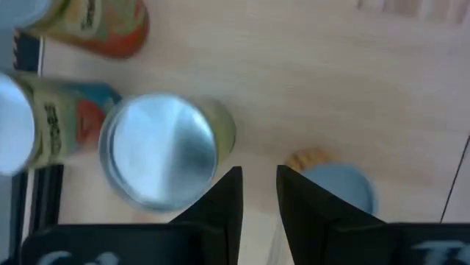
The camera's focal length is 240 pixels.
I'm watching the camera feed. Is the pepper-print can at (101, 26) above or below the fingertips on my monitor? Above.
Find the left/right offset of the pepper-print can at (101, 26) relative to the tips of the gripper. 10.6 cm left.
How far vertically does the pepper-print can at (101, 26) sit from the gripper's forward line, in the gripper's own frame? 7.1 cm up.
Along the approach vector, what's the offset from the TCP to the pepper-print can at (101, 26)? Approximately 8.5 cm.
